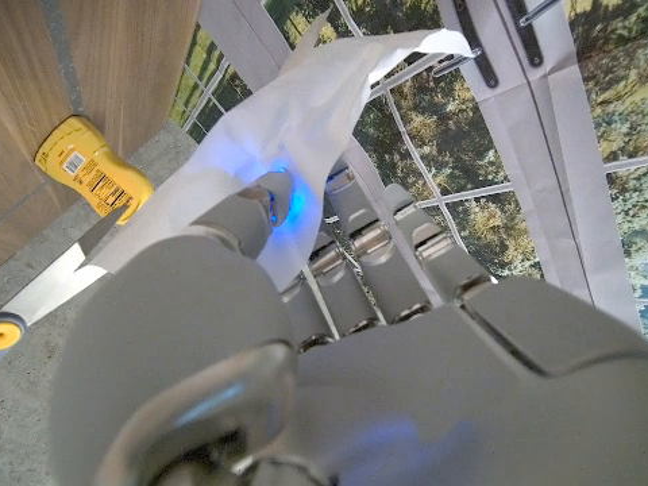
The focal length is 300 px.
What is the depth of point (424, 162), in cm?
49.3
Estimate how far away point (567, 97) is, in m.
0.33
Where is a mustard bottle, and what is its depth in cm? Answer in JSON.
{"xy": [91, 168], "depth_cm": 46.3}
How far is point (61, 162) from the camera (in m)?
0.45
